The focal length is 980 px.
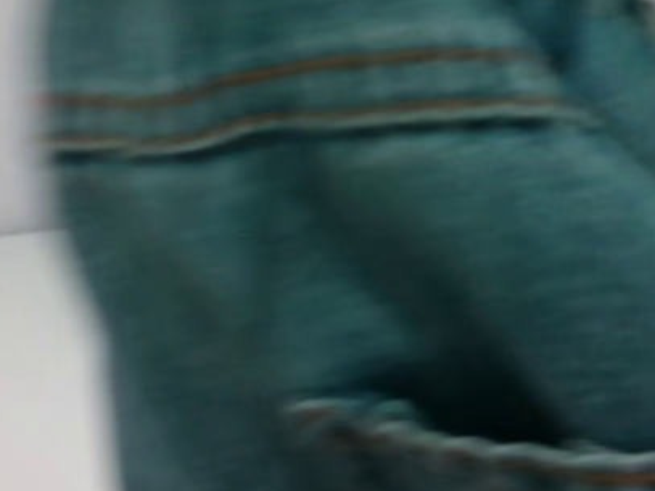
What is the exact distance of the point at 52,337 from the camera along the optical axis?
0.662m

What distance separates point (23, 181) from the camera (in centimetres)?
98.3

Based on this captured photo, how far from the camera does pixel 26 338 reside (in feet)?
2.155

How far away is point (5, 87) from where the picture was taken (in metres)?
0.951

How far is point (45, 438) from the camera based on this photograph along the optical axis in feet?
1.626

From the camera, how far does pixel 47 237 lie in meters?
0.980

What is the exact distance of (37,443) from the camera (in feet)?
1.602
